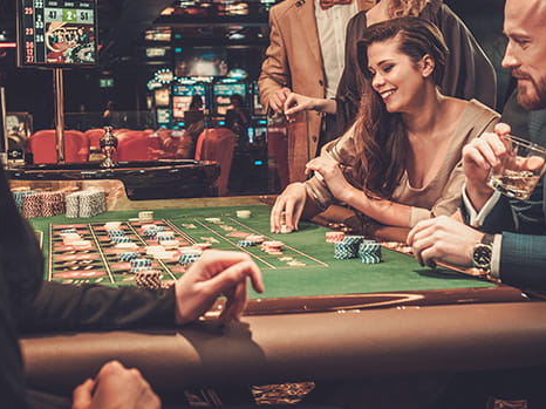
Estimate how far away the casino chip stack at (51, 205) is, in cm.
311.1
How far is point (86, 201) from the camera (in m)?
3.06
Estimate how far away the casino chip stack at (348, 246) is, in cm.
205.5
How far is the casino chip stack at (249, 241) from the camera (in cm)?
230.9
